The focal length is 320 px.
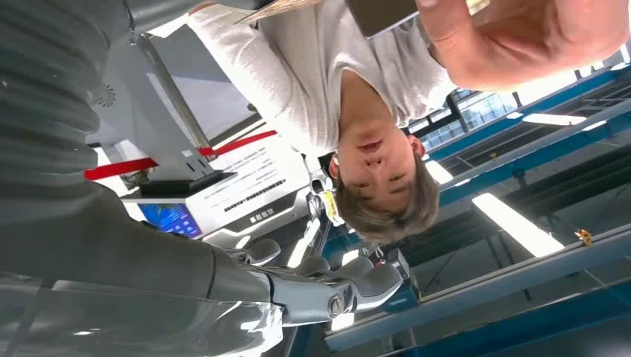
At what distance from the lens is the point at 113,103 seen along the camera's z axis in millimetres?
1324

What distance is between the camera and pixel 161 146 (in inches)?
53.99

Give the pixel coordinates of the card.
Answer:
[379,11]
